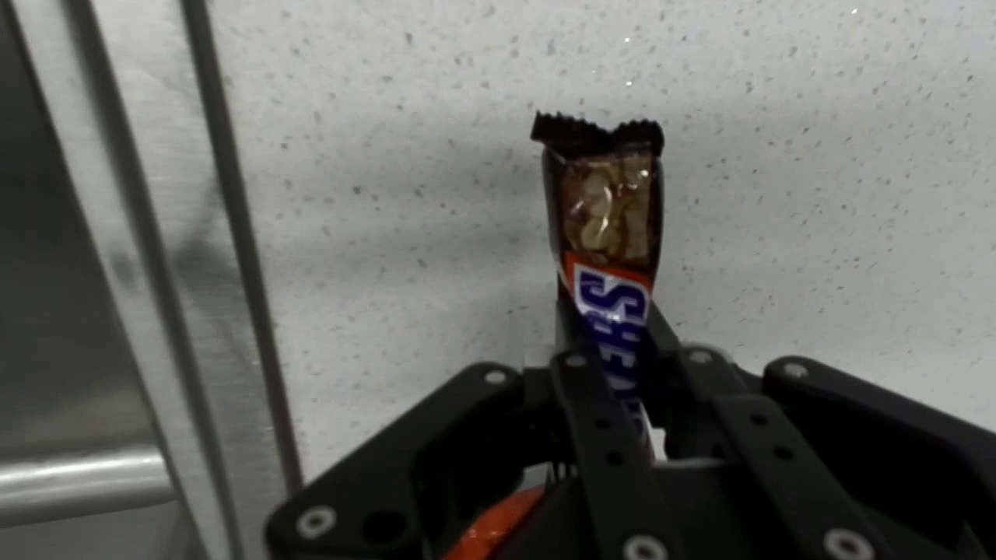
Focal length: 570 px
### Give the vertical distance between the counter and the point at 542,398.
4.2 in

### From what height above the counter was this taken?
7.8 in

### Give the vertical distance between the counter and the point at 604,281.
3.2 in

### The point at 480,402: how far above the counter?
4.4 in

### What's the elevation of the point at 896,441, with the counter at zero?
5.5 in

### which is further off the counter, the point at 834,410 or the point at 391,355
the point at 834,410

